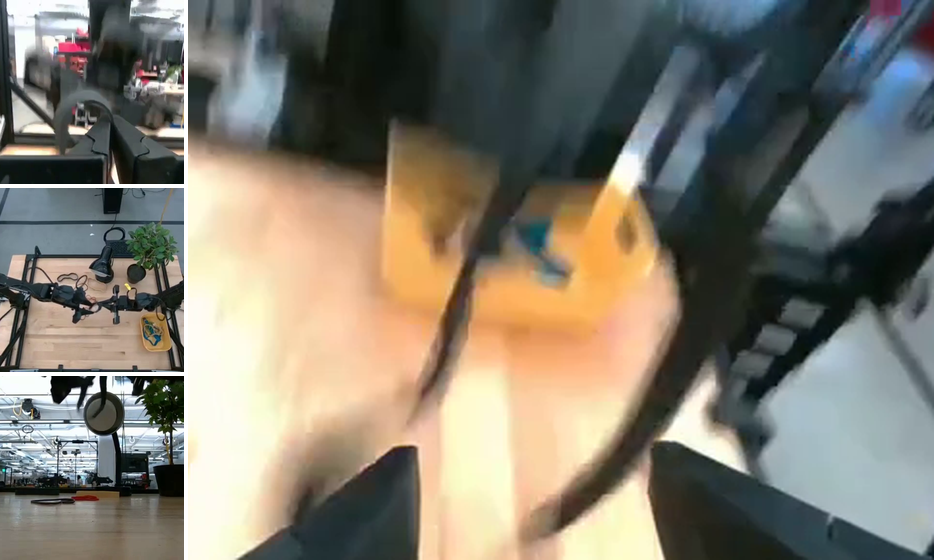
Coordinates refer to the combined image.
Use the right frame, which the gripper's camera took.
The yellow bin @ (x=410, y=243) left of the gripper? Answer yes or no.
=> Yes.
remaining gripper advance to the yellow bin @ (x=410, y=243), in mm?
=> 328 mm.
